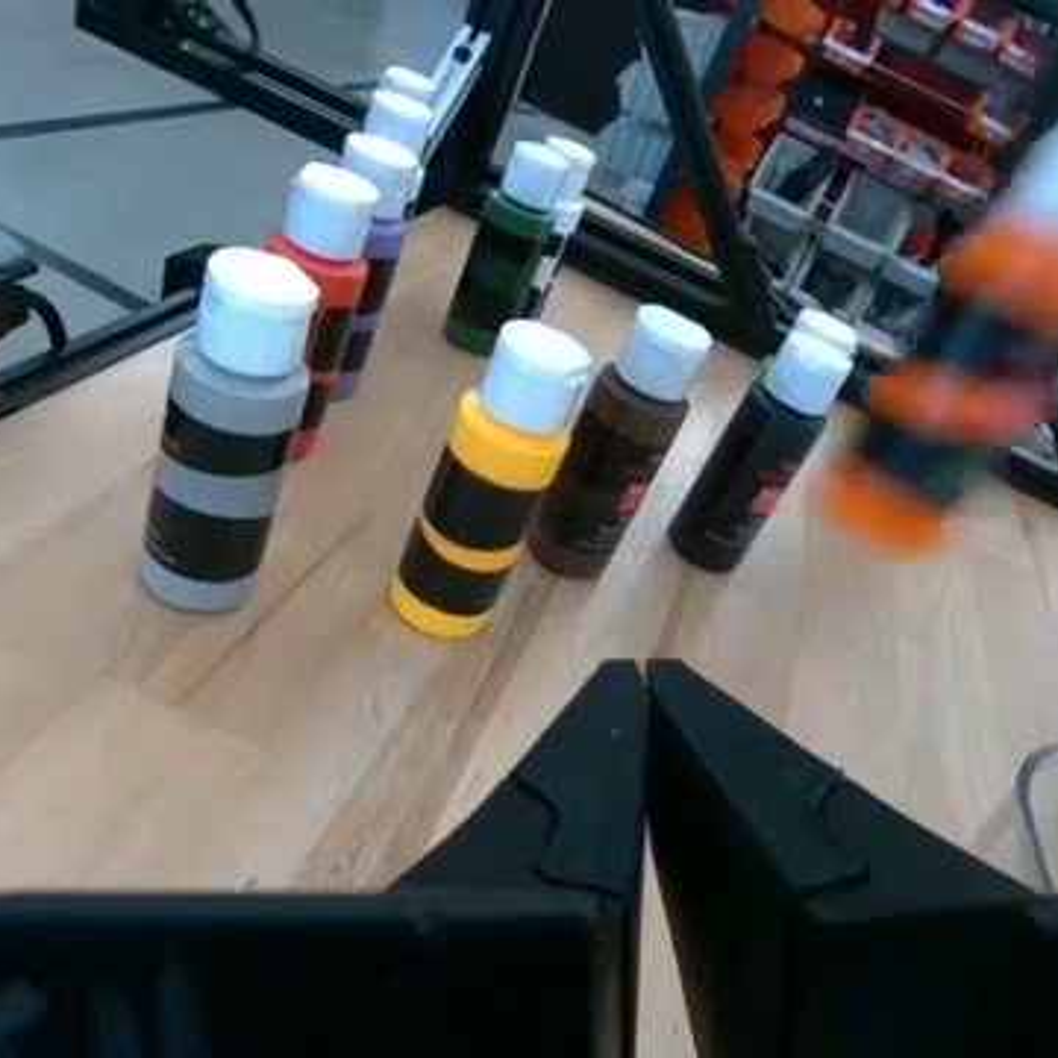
Would a robot that believes the white cap at (x=257, y=289) is further right than the green bottle at (x=518, y=216) in this view be mistaken?

yes

Making a two-panel strip of the green bottle at (x=518, y=216) and the white cap at (x=257, y=289) arranged as they are in the photo, which panel goes on the right, the green bottle at (x=518, y=216) or the white cap at (x=257, y=289)?

the green bottle

A gripper starting at the camera moves straight at a fixed speed. Which of the white cap at (x=257, y=289) or the green bottle at (x=518, y=216) takes more time to reach?

the green bottle

